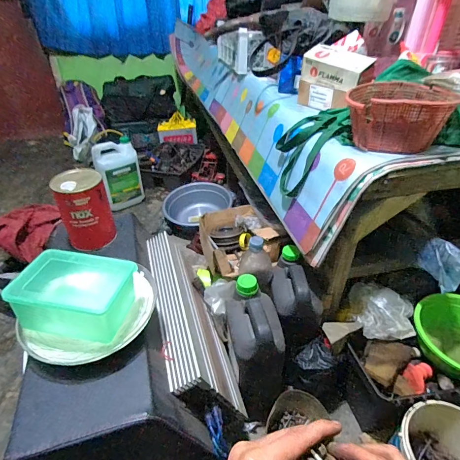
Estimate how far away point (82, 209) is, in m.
0.66
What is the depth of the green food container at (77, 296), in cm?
50.7
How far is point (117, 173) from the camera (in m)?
1.45
